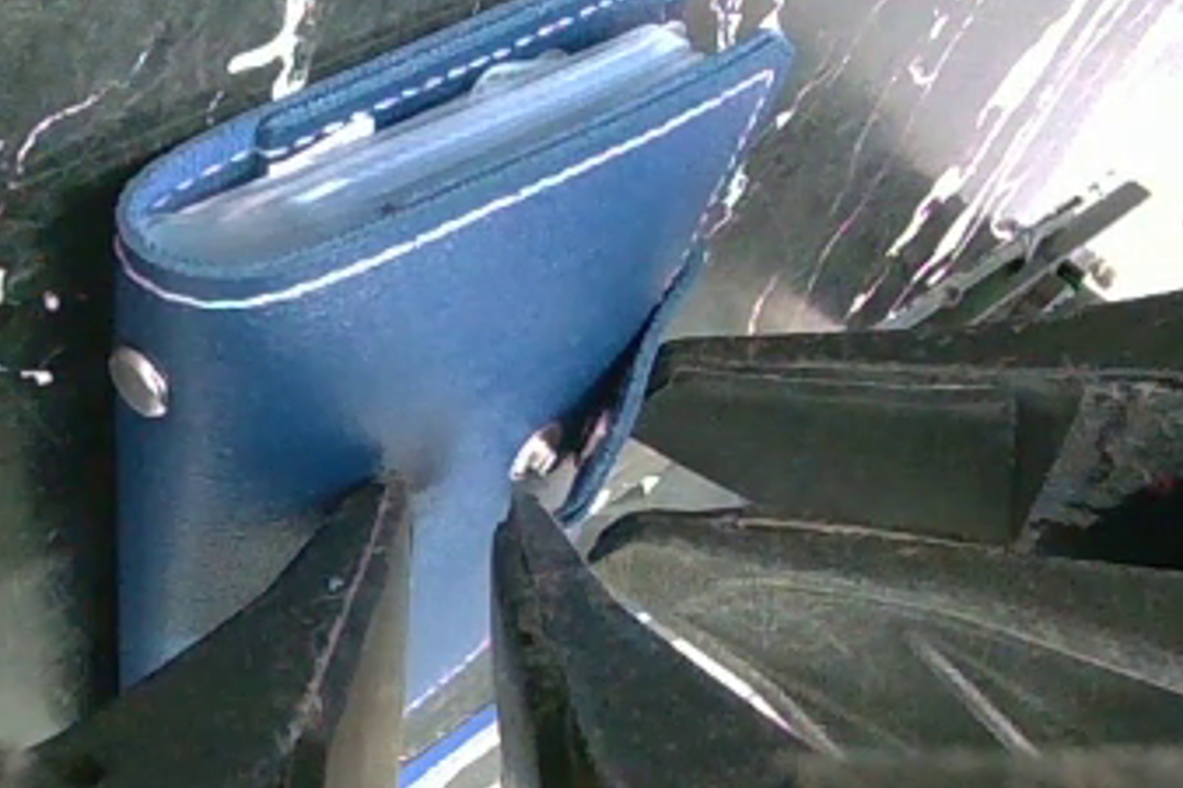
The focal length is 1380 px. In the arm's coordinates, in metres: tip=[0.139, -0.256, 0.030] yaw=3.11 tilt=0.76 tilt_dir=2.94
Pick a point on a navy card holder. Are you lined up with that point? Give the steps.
Navy card holder: at (463, 337)
Where the gripper would land if lowered vertically: (425, 487)
Offset right in the image ≈ 0.006 m
Offset up in the image ≈ 0.024 m
Image right, in the arm's axes = (cos(yaw), sin(yaw)) = (cos(3.11), sin(3.11)) = (-1.000, 0.032)
Image up, in the arm's axes = (-sin(yaw), cos(yaw)) = (-0.032, -1.000)
Move = offset right × image right + offset up × image up = 0.006 × (-1.000, 0.032) + 0.024 × (-0.032, -1.000) = (-0.007, -0.024) m
Goal = tip + move = (0.139, -0.256) + (-0.007, -0.024) = (0.132, -0.280) m
Distance to move = √((-0.007)² + (-0.024)²) = 0.025 m
Lined up (within 0.02 m)? 0.025 ≥ 0.02, so no
